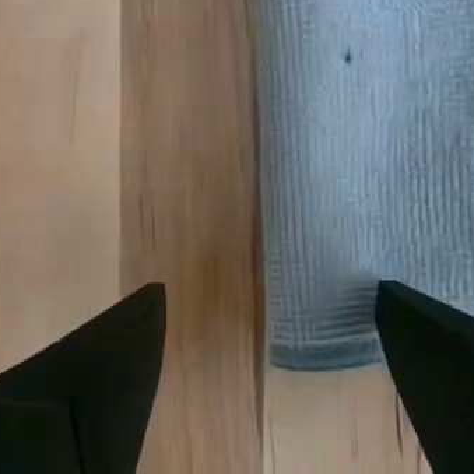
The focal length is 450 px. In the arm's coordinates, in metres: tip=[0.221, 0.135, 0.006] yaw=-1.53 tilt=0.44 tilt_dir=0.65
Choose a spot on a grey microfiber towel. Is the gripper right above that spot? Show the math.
Grey microfiber towel: at (466, 87)
Spot straight below the gripper: (284, 292)
Error right in the image ≈ 0.045 m
Error up in the image ≈ 0.052 m
Image right, in the arm's axes = (cos(yaw), sin(yaw)) = (cos(-1.53), sin(-1.53)) = (0.041, -0.999)
Image up, in the arm's axes = (-sin(yaw), cos(yaw)) = (0.999, 0.041)
Move = error right × image right + error up × image up = 0.045 × (0.041, -0.999) + 0.052 × (0.999, 0.041) = (0.054, -0.043) m
Goal = tip + move = (0.221, 0.135) + (0.054, -0.043) = (0.275, 0.092) m
Distance to move = √(0.054² + (-0.043)²) = 0.069 m
Lined up (within 0.02 m)? 0.069 ≥ 0.02, so no
